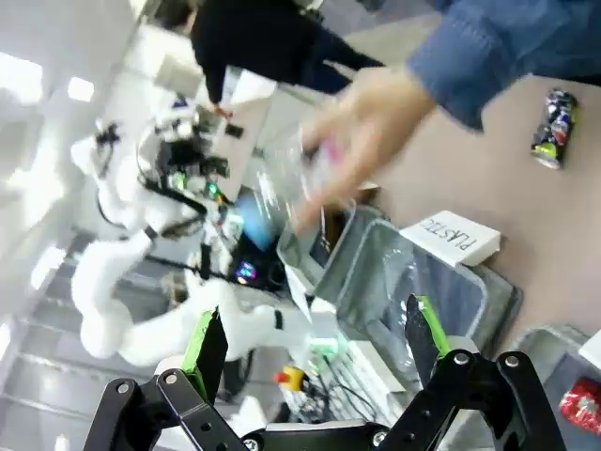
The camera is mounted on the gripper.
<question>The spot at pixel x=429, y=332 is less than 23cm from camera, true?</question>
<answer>Yep</answer>
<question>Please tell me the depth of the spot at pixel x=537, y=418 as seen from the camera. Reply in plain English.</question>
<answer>It's roughly 6.6cm from the lens.</answer>
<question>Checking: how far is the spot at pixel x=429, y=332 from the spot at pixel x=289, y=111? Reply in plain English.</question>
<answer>Somewhere around 219.2cm.</answer>
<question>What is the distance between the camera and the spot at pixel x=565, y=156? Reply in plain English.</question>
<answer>The camera is 38.2cm from the spot at pixel x=565, y=156.</answer>
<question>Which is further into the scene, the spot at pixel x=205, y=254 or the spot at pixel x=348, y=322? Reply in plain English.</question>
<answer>My answer is the spot at pixel x=205, y=254.</answer>
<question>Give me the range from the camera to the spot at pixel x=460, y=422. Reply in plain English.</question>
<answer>Roughly 33.9cm.</answer>
